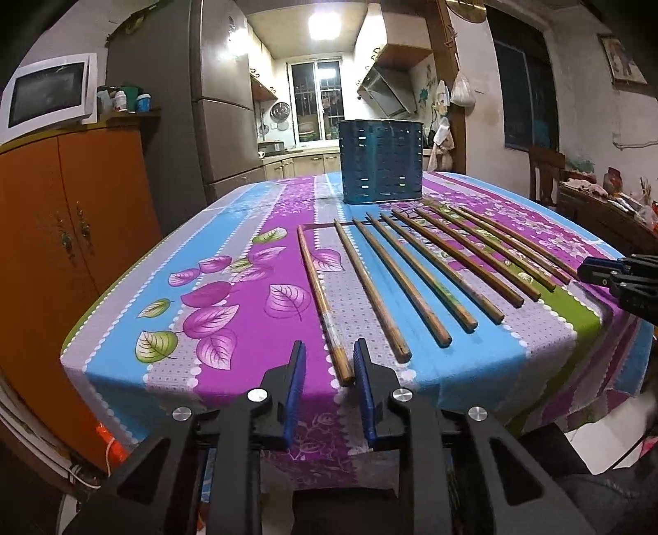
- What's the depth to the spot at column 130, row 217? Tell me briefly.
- Looks like 0.676 m.
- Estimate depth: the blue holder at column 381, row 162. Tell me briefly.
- Maybe 0.370 m.
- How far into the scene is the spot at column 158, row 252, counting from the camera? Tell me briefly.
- Maybe 0.318 m.
